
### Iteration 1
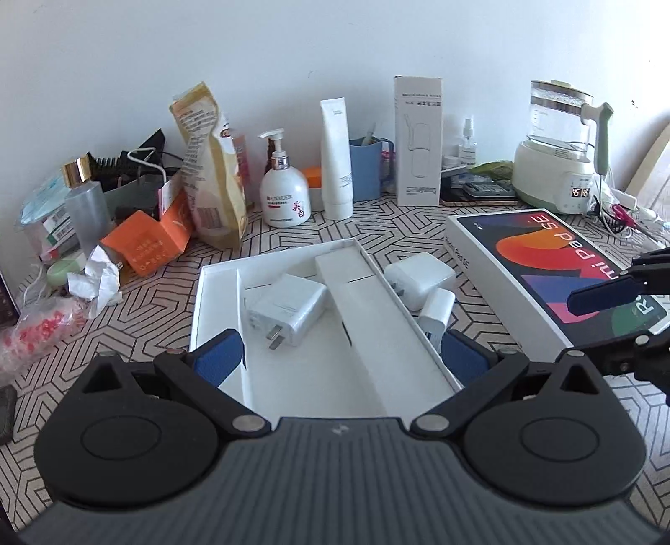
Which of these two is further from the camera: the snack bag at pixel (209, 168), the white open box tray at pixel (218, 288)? the snack bag
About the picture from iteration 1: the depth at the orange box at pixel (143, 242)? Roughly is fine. about 13 inches
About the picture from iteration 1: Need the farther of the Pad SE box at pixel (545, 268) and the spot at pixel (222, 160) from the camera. the spot at pixel (222, 160)

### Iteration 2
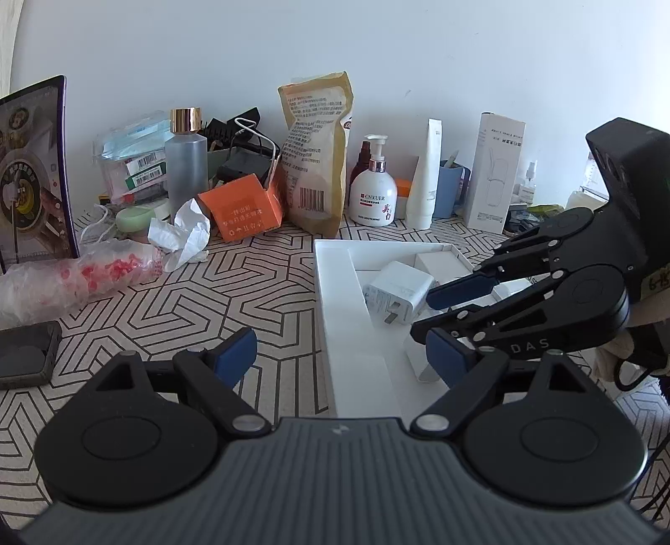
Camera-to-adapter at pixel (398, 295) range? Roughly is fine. about 11 inches
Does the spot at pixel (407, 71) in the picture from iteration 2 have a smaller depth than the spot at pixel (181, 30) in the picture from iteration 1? no

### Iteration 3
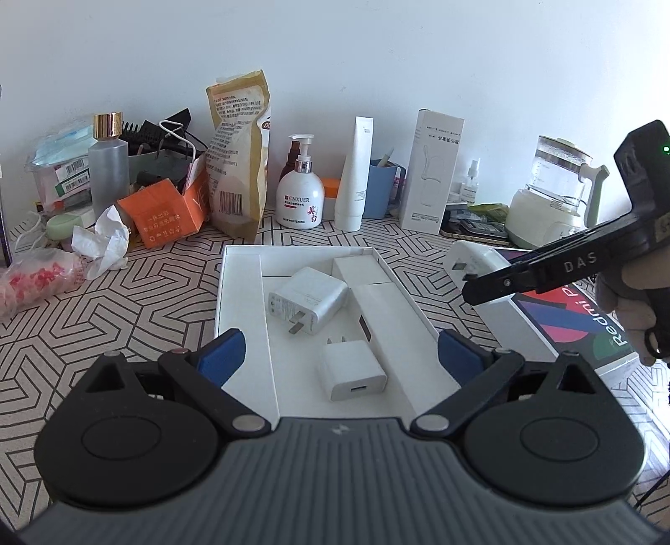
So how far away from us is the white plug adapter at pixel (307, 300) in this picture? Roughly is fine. about 11 inches
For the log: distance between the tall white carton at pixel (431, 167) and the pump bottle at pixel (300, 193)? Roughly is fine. about 9 inches

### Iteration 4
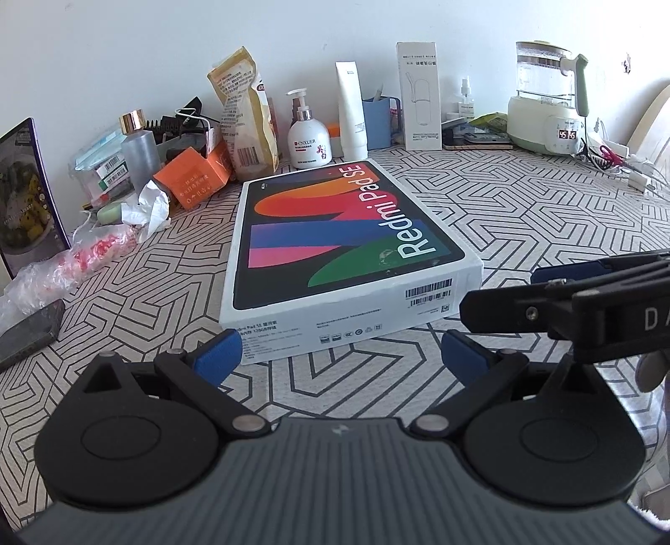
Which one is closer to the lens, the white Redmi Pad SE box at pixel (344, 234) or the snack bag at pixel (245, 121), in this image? the white Redmi Pad SE box
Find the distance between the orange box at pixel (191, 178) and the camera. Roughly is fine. about 17 inches
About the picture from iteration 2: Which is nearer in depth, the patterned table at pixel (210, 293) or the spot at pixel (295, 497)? the spot at pixel (295, 497)
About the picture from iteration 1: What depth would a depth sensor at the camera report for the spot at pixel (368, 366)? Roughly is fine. about 8 inches
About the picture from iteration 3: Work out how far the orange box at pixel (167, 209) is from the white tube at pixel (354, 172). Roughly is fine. about 11 inches
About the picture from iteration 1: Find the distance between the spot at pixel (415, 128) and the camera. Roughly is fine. about 17 inches
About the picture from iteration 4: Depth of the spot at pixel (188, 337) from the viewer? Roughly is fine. about 9 inches
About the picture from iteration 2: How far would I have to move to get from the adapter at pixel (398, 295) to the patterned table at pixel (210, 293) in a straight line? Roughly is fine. about 7 inches
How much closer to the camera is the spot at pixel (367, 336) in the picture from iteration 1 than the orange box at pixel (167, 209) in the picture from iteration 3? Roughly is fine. 4 inches
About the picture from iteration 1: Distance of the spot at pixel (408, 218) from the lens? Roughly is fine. about 19 inches
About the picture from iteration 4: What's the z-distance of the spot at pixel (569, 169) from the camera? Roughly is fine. about 17 inches
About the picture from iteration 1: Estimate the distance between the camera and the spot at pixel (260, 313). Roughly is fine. about 10 inches
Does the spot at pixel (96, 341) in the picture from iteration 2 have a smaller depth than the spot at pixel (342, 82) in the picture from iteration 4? yes
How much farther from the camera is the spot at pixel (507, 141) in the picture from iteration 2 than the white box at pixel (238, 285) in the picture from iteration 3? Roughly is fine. 7 inches
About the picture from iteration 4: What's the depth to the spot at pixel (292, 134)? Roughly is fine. about 20 inches
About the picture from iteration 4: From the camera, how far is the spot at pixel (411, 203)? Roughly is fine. about 11 inches
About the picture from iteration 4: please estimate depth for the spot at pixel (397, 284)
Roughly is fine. about 7 inches
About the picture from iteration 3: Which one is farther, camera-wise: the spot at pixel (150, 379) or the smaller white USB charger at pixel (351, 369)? the smaller white USB charger at pixel (351, 369)
